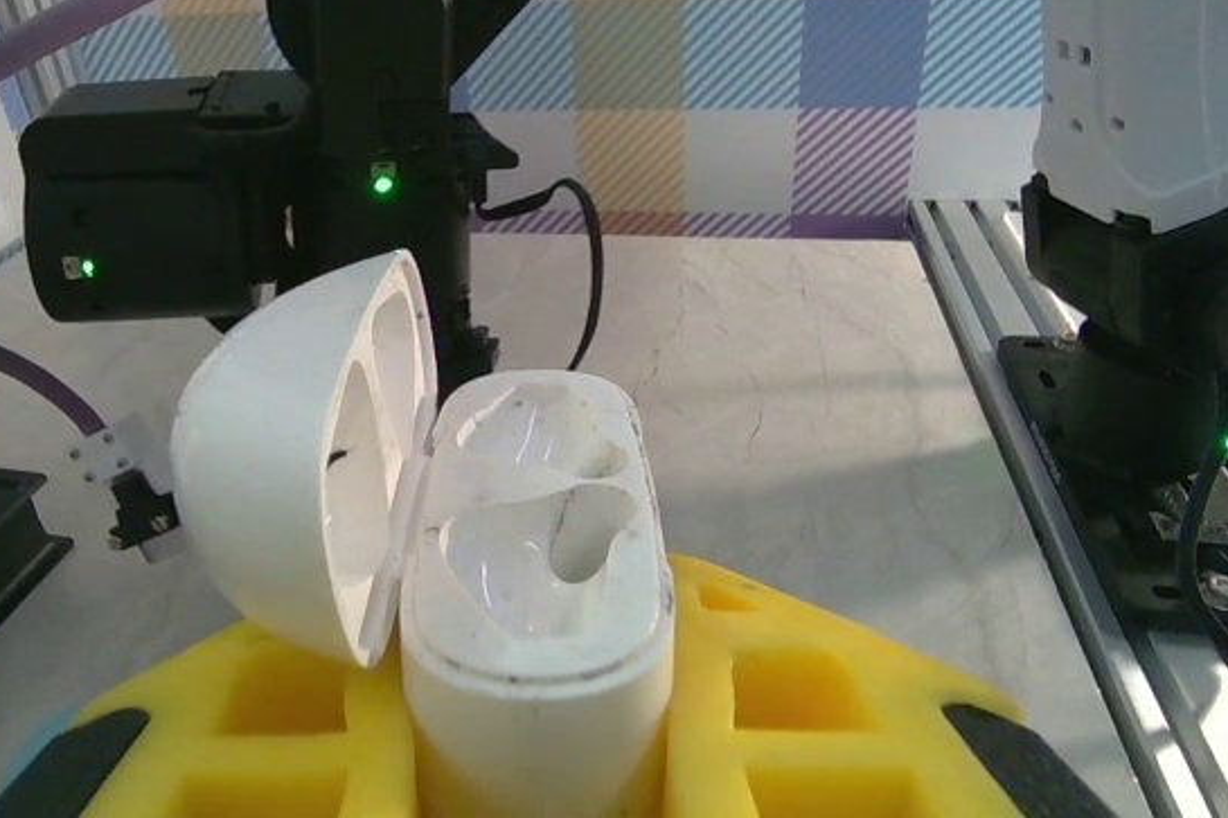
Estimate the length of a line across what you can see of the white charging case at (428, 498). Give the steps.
True span: about 4.4 cm
Edge pixels: (239, 325), (663, 713)
Span in the image = sqrt((663 - 239)^2 + (713 - 325)^2) = 575 px
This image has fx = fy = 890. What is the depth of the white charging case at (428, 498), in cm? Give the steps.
Depth = focal length * true span / span in the image = 890 * 4.4 / 575 = 6.8 cm
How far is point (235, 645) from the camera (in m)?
0.069
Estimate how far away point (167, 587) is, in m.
0.390
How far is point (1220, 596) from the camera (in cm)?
33.3
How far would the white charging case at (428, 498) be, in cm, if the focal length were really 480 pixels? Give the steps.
Depth = focal length * true span / span in the image = 480 * 4.4 / 575 = 3.7 cm
